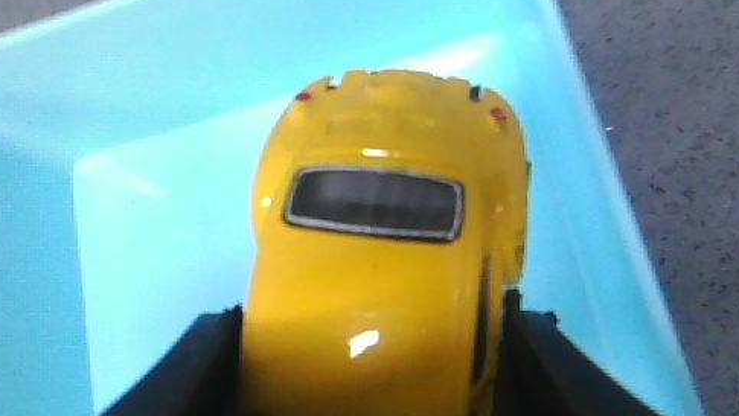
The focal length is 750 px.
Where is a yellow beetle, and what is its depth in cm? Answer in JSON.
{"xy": [392, 177], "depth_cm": 11.0}
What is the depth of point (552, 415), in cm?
9.1
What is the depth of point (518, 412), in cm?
10.4
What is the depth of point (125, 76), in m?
0.293
